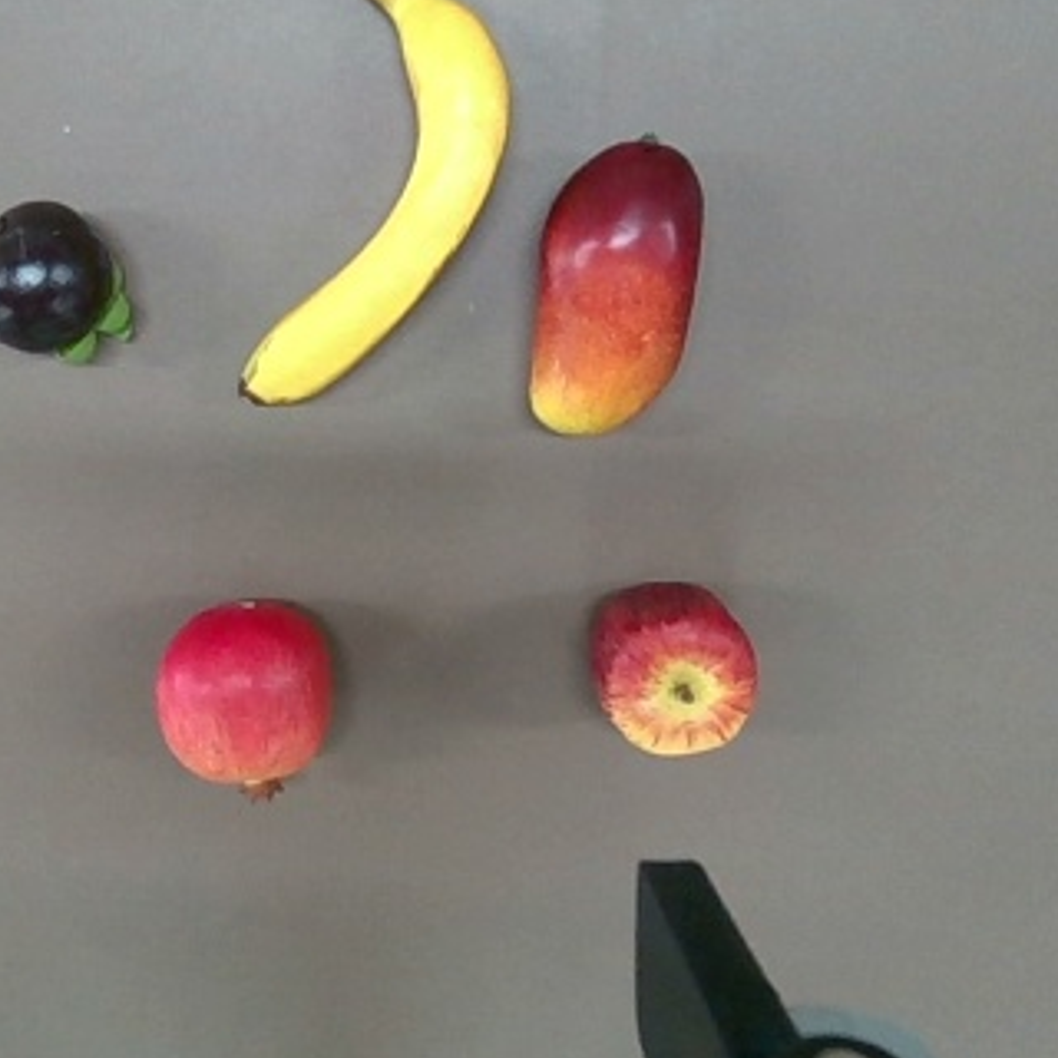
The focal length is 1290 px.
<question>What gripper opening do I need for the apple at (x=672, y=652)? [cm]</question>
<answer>6.5 centimetres</answer>
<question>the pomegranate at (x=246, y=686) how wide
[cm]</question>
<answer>7.4 centimetres</answer>
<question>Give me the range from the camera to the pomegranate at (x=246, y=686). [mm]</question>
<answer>529 millimetres</answer>
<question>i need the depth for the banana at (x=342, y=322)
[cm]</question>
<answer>52.7 centimetres</answer>
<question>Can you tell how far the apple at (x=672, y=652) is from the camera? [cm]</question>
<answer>51.9 centimetres</answer>
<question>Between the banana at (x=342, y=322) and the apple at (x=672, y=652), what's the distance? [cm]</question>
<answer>19.0 centimetres</answer>
